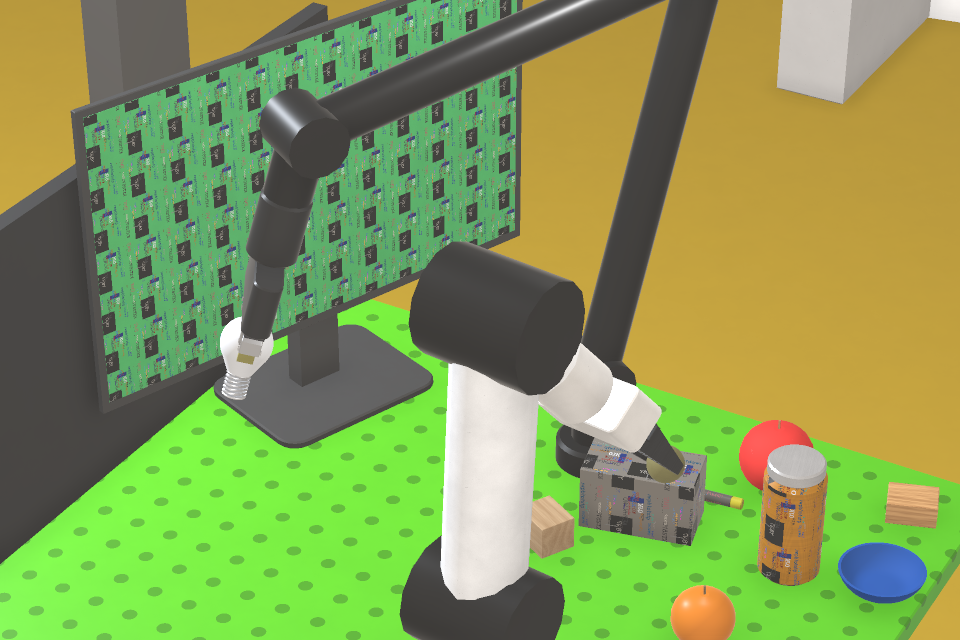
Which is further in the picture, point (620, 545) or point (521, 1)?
point (521, 1)

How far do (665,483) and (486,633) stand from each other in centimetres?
43.6

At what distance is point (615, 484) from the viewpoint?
2.700m

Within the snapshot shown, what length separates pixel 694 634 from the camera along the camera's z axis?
8.329 ft

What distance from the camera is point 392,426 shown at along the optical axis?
2904mm

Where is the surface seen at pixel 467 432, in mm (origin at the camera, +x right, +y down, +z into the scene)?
(-11, 100, 2236)

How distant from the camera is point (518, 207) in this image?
305.5 cm

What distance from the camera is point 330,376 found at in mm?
2973

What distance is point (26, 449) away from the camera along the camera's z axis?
2.672 meters

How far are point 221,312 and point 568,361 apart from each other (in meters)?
0.683

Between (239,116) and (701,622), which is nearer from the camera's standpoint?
(701,622)

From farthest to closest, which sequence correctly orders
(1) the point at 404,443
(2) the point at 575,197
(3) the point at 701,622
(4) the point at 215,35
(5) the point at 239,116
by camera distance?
(4) the point at 215,35, (2) the point at 575,197, (1) the point at 404,443, (5) the point at 239,116, (3) the point at 701,622

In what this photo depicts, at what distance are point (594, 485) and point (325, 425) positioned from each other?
13.92 inches

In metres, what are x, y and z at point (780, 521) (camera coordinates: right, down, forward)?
(0.311, 0.208, 2.611)

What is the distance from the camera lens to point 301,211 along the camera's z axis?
2.433 meters

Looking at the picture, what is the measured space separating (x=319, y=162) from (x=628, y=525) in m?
0.587

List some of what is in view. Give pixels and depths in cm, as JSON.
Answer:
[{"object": "box", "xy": [639, 496], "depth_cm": 270.0}, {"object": "bowl", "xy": [882, 572], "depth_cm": 267.1}]

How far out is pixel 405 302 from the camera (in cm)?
458.6
